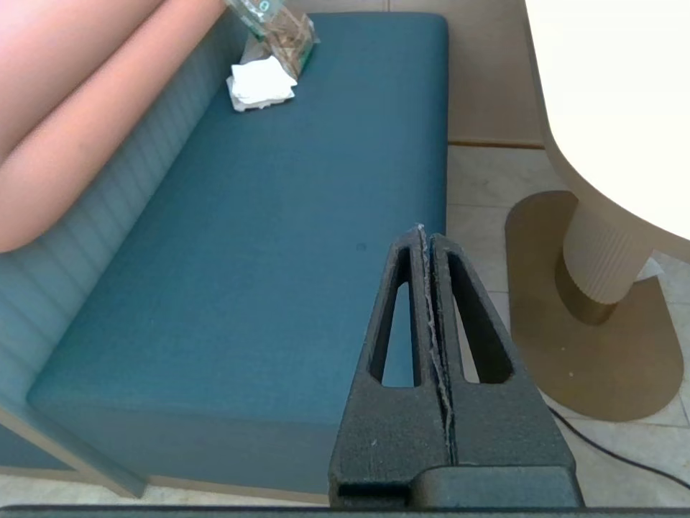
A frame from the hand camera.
pixel (97, 330) → the bench seat located at (256, 252) length - 0.246 metres
measured depth of the bench seat located at (256, 252) - 0.752 metres
3D dist pixel (536, 176) to pixel (521, 223) - 0.250 metres
depth reading for pixel (504, 91) - 1.490 metres
pixel (605, 20) depth (from camera) - 0.551 metres
deeper of pixel (651, 384) and pixel (536, 176) - pixel (536, 176)
